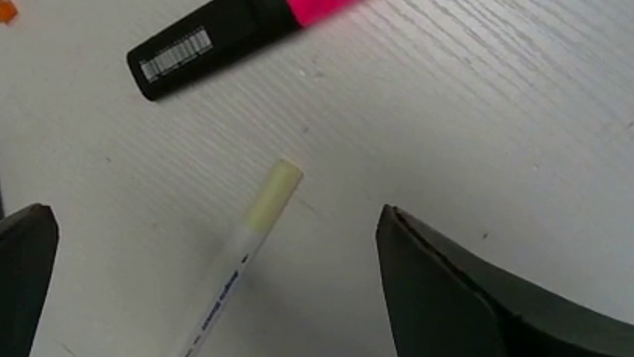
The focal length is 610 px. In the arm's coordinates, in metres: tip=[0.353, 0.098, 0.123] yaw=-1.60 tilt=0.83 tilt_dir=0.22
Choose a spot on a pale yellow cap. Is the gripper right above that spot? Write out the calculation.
Pale yellow cap: pixel (278, 187)
Where the gripper would land: (294, 169)
Error right in the picture ≈ -0.008 m
Error up in the picture ≈ -0.008 m
Picture right, in the arm's axes = (cos(yaw), sin(yaw)) = (cos(-1.60), sin(-1.60)) = (-0.029, -1.000)
Picture up, in the arm's axes = (-sin(yaw), cos(yaw)) = (1.000, -0.029)
Move = error right × picture right + error up × picture up = -0.008 × (-0.029, -1.000) + (-0.008) × (1.000, -0.029) = (-0.008, 0.008) m
New position = tip + move = (0.353, 0.098) + (-0.008, 0.008) = (0.345, 0.106) m
Length of the move = √((-0.008)² + 0.008²) = 0.011 m
Lined up (within 0.02 m)? 0.011 < 0.02, so yes
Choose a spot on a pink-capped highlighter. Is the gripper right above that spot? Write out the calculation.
Pink-capped highlighter: pixel (248, 14)
Where the gripper would land: (294, 169)
Error right in the picture ≈ -0.017 m
Error up in the picture ≈ 0.063 m
Picture right, in the arm's axes = (cos(yaw), sin(yaw)) = (cos(-1.60), sin(-1.60)) = (-0.029, -1.000)
Picture up, in the arm's axes = (-sin(yaw), cos(yaw)) = (1.000, -0.029)
Move = error right × picture right + error up × picture up = -0.017 × (-0.029, -1.000) + 0.063 × (1.000, -0.029) = (0.063, 0.015) m
New position = tip + move = (0.353, 0.098) + (0.063, 0.015) = (0.416, 0.113) m
Length of the move = √(0.063² + 0.015²) = 0.065 m
Lined up (within 0.02 m)? 0.065 ≥ 0.02, so no
